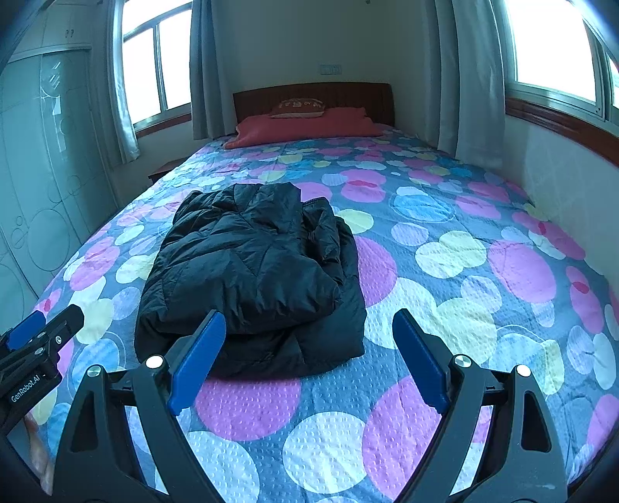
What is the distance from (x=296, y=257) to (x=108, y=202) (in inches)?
104.52

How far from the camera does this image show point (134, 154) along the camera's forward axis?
159.9cm

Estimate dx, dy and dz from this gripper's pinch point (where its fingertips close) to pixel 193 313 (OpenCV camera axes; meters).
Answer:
(-0.105, 0.019, 0.058)

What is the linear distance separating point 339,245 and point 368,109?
1692 millimetres

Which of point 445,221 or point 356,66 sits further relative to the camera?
point 356,66

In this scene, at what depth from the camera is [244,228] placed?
0.277 metres

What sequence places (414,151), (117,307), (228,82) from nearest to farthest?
(117,307) → (414,151) → (228,82)

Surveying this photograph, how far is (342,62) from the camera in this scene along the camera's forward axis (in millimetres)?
1415

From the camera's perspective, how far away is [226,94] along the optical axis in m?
1.404

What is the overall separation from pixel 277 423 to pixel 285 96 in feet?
6.180

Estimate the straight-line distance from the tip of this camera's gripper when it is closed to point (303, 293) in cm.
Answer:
7.5

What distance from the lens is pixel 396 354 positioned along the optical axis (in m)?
0.239

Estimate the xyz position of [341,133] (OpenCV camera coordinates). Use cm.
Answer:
(18.3, -69.4, 127.4)

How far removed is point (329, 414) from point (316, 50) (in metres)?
2.074

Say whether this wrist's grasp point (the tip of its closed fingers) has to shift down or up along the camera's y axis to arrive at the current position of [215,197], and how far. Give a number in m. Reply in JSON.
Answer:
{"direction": "up", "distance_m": 0.122}

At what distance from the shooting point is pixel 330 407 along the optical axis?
19.8cm

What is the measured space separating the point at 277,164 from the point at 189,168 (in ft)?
1.667

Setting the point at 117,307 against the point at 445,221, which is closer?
the point at 117,307

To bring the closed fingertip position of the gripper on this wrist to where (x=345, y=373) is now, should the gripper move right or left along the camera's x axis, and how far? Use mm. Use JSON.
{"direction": "right", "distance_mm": 36}

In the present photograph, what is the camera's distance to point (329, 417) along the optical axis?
189 mm

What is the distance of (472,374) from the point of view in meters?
0.058

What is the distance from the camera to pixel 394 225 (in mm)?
458

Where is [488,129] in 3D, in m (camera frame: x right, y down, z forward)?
(0.577, -0.396, 0.534)

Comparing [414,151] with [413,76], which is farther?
[413,76]

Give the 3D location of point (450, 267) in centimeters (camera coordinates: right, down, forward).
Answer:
(23.1, 2.7, 34.4)

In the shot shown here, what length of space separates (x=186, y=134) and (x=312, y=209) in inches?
74.61

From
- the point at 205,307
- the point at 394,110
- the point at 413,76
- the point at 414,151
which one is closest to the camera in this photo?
the point at 205,307
